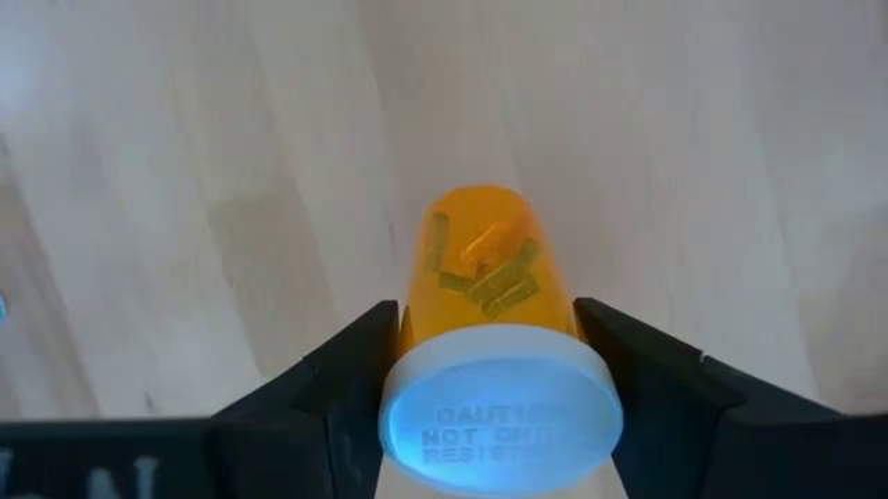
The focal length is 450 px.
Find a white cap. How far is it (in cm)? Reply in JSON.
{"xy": [501, 416], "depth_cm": 7.6}
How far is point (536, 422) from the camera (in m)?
0.077
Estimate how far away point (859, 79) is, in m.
0.168
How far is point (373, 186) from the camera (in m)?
0.199
